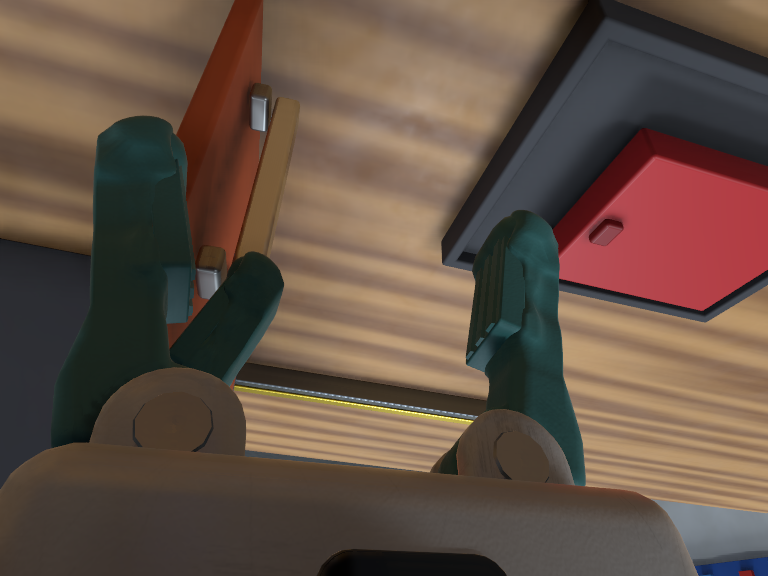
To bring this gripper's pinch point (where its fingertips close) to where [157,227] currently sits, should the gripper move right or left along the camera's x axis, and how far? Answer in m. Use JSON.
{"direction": "left", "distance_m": 0.030}

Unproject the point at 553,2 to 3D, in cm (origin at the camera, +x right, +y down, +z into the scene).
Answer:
(7.3, -12.2, 21.2)

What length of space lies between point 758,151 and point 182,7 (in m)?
0.291

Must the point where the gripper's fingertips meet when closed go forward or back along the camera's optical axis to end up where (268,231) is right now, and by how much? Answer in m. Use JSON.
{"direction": "forward", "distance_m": 0.041}

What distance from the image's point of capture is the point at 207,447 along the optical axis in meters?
0.062

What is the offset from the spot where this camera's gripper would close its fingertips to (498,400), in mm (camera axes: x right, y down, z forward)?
(31, 42, -28)

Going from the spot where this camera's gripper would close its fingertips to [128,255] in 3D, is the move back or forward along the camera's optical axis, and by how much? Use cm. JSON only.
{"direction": "back", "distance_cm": 4.2}

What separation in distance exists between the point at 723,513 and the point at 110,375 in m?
3.920

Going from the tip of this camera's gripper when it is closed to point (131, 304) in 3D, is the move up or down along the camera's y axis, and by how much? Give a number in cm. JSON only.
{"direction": "down", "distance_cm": 2.3}

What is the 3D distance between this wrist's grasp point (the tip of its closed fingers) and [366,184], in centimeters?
18.5

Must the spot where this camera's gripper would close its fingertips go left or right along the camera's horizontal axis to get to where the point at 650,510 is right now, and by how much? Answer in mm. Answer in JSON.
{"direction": "right", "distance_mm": 41}

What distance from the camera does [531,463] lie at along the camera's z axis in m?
0.075

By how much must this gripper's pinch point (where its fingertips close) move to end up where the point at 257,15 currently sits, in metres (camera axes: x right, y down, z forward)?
(-0.041, -0.088, 0.077)

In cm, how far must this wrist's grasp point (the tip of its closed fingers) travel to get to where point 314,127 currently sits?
16.4

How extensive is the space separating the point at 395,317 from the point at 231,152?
0.258 meters

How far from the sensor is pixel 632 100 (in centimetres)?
23.5

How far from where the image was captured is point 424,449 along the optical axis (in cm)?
72.3

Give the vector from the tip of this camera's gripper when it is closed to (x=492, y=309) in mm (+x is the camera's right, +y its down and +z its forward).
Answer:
(32, 25, -19)

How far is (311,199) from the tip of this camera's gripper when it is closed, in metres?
0.199

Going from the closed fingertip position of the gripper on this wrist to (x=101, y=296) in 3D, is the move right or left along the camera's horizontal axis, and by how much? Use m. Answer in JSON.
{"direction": "left", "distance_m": 0.033}
